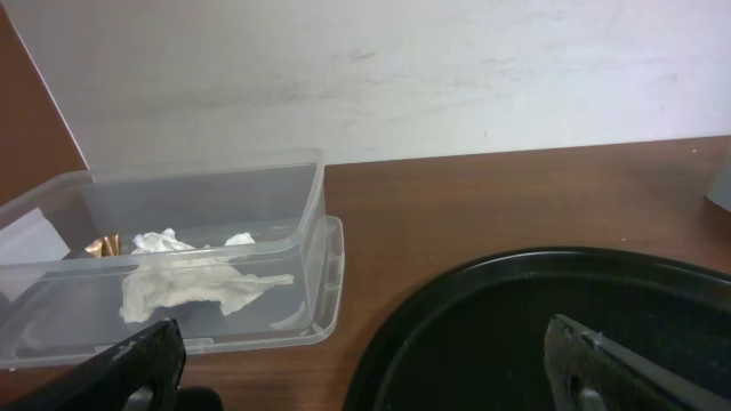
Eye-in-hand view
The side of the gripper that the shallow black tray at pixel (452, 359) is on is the right.
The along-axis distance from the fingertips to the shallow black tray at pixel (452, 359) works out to 0.127 m.
